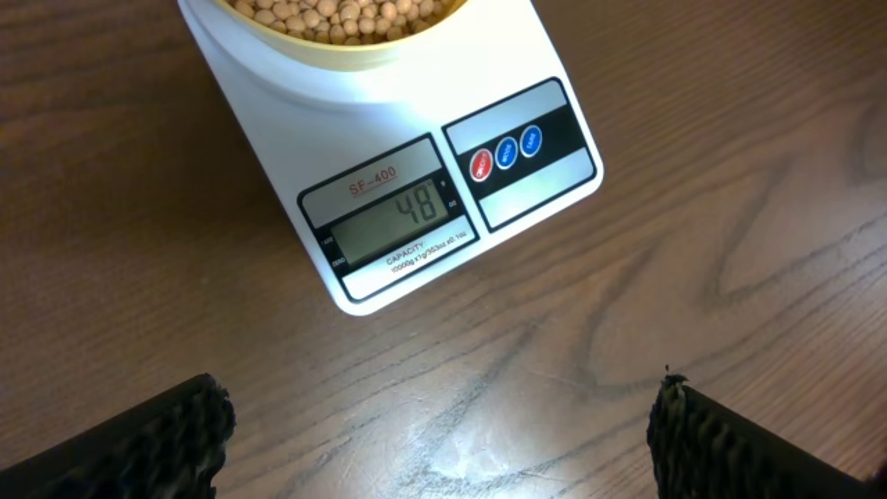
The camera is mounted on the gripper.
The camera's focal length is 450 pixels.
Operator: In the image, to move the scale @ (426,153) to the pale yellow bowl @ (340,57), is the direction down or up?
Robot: up
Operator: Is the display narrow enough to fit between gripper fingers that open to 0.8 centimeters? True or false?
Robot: false
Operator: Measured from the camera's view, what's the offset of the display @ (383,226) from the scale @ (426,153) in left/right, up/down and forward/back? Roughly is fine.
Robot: left: 2 centimeters, down: 3 centimeters and back: 0 centimeters
